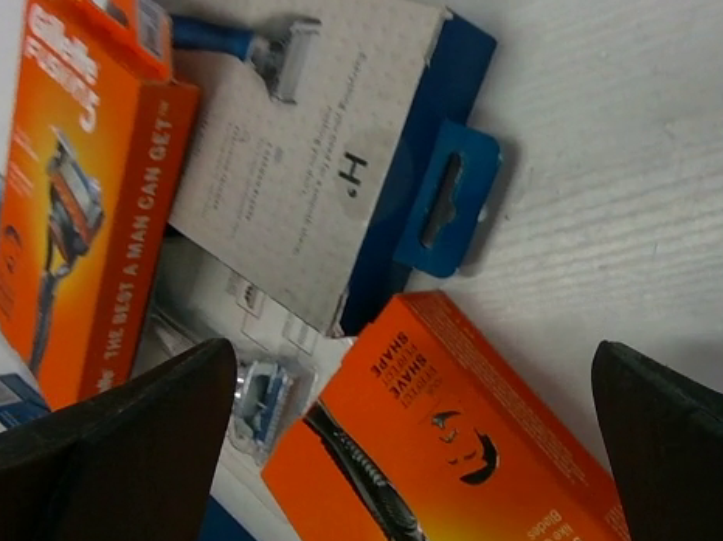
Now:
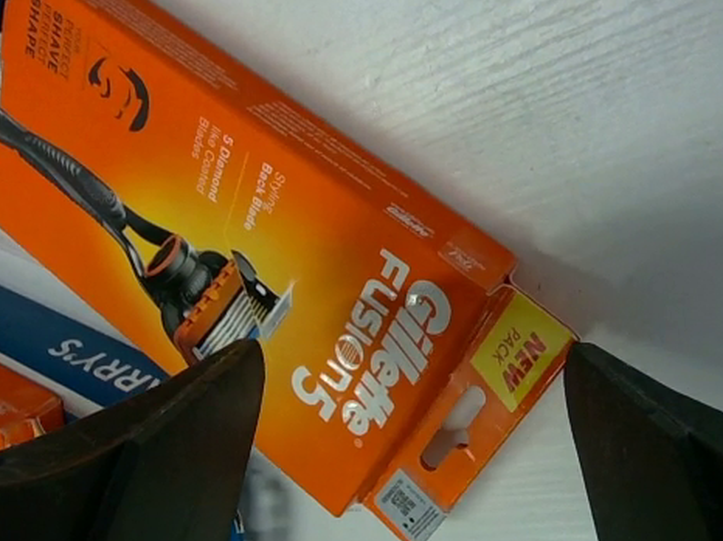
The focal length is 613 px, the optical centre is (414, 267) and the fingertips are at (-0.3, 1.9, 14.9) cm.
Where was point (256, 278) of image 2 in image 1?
out of view
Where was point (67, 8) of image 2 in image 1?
[434, 357]
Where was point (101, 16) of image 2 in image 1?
[469, 377]
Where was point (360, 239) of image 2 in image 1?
out of view
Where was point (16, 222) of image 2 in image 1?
[288, 491]
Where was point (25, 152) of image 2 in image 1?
[329, 443]
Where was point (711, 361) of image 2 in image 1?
out of view
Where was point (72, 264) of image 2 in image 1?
out of view
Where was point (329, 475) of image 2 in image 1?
out of view
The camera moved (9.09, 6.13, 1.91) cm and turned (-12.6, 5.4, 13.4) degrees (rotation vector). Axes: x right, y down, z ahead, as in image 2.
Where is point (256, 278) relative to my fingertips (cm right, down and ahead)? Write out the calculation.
Match in image 1: out of view, so can't triangulate
Depth by eye ≈ 17.6 cm
Right of the camera = (x − centre x) × depth ÷ focal length = (256 − 414) × 17.6 ÷ 613 = -4.5 cm
Down from the camera = (y − centre y) × depth ÷ focal length = (278 − 267) × 17.6 ÷ 613 = 0.3 cm
From the fingertips = (right, down, depth) − fingertips = (-4.5, 0.3, 17.6) − (-0.3, 1.9, 14.9) = (-4.2, -1.6, 2.7) cm
If I closed now, would that point be between the fingertips? no
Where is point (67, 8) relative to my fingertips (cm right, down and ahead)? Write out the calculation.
Match in image 1: (434, 357)
Lens distortion: small
Without the rotation = (434, 357) rotated by (12.6, -5.4, -13.4) degrees = (381, 222)
Disparity in x = 381 − 67 = 314 px
Pixels from centre = 381 − 414 = -33 px
Depth = (focal length × move right − pixels from centre × move ahead) ÷ disparity = (613 × 9.09 − (-33) × 1.91) ÷ 314 = (5572.17 − (-63.03)) ÷ 314 = 5635.2 ÷ 314 = 17.9 cm
Right of the camera ≈ -10.3 cm
Down from the camera ≈ -7.7 cm
From the fingertips = (right, down, depth) − fingertips = (-10.3, -7.7, 17.9) − (-0.3, 1.9, 14.9) = (-10.0, -9.6, 3.0) cm
If I closed now, would that point be between the fingertips? no
